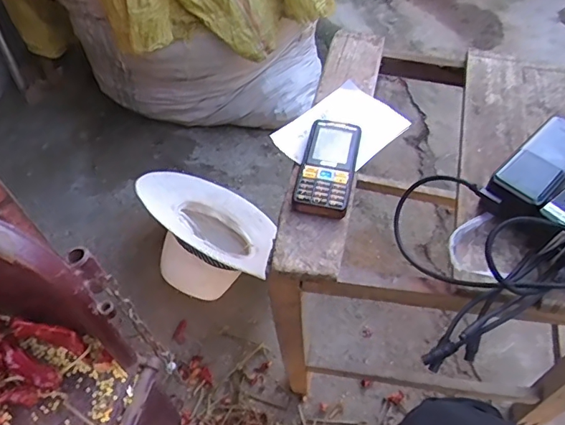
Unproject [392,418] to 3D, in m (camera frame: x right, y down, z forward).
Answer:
(0.182, 0.341, 0.798)

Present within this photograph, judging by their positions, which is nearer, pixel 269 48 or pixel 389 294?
pixel 389 294

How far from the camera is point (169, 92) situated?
3.539ft

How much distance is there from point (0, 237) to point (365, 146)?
0.447 m

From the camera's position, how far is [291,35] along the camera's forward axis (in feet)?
3.387

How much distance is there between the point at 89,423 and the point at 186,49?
68.3 centimetres

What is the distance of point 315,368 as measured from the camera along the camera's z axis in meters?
0.700

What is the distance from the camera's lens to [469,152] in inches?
21.00

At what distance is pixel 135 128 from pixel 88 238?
32.8 cm

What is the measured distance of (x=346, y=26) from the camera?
135.5cm

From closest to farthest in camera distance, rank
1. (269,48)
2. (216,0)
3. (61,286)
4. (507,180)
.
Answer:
(61,286) → (507,180) → (216,0) → (269,48)

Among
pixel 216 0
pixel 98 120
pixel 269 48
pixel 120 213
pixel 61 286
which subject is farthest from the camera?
pixel 98 120

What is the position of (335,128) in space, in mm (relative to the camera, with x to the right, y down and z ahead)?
(61, -96, 548)

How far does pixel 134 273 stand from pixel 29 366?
21.76 inches

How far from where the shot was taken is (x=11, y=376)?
45.2 cm

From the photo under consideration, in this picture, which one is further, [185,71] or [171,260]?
[185,71]

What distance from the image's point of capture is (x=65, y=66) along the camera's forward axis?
1.269m

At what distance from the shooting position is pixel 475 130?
1.833 ft

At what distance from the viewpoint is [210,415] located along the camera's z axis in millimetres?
801

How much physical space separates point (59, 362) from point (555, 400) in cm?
60.3

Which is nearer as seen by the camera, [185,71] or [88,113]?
[185,71]

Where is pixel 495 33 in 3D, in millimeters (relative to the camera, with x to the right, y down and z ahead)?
(540, -454, 1225)

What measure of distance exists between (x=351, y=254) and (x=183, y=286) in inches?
13.61
